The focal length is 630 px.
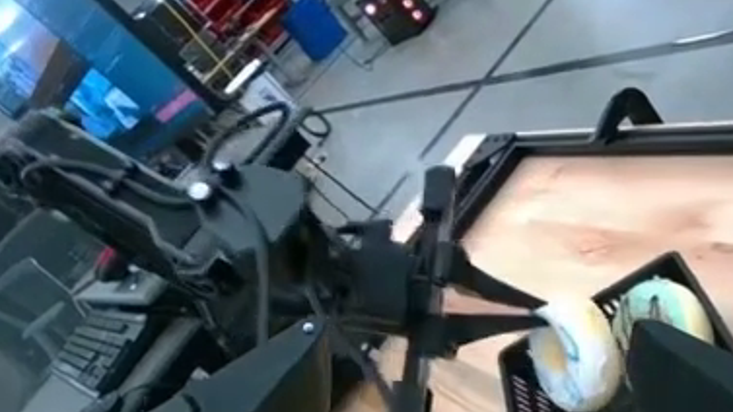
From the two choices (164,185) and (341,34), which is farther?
(341,34)

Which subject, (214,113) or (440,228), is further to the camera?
(214,113)

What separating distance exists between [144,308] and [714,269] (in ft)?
2.937

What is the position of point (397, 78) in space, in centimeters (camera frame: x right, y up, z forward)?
(24.5, 94.8, 480.8)

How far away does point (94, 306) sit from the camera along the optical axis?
1.348 meters

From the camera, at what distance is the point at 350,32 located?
6203 mm

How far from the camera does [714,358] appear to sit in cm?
8.3

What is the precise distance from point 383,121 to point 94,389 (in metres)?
3.428

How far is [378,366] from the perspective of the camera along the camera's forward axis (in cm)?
68.9

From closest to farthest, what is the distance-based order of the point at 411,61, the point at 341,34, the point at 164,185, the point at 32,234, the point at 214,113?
the point at 164,185 → the point at 214,113 → the point at 32,234 → the point at 411,61 → the point at 341,34

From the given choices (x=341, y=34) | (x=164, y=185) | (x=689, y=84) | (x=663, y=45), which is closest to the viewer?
(x=164, y=185)

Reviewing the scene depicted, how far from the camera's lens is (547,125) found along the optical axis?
2.737 metres

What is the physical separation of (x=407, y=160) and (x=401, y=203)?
16.94 inches

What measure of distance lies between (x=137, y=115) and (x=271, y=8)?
16.128ft

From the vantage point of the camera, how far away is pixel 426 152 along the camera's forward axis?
3457 mm

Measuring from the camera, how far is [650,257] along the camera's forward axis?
520 mm

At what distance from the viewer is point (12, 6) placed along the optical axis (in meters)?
1.010

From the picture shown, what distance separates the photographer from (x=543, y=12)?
12.162 feet

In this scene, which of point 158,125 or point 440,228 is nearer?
point 440,228

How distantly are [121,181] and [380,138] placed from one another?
3.683 meters

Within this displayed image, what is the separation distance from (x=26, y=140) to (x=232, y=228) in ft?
0.867

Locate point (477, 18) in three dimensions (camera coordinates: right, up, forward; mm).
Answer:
(787, 1312, 4468)

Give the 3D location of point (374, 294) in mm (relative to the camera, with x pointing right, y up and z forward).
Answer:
(6, -55, 395)
